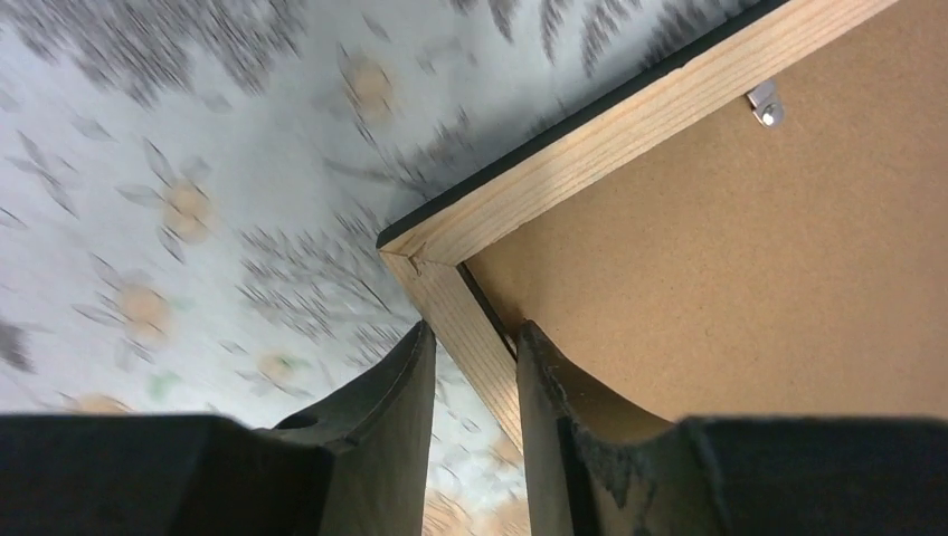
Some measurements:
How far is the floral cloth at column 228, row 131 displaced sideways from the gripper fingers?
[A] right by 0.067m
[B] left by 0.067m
[B]
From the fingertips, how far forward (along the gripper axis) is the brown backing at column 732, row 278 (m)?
0.020m
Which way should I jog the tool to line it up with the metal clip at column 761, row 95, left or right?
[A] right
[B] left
[A]
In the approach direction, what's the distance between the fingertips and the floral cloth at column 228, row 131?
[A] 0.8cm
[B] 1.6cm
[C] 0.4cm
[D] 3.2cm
[D]
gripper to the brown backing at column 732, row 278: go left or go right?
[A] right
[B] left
[A]
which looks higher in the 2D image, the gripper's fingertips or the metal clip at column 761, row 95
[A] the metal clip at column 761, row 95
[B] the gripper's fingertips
[A]
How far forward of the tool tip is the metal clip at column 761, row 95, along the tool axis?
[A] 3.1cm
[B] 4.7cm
[B]
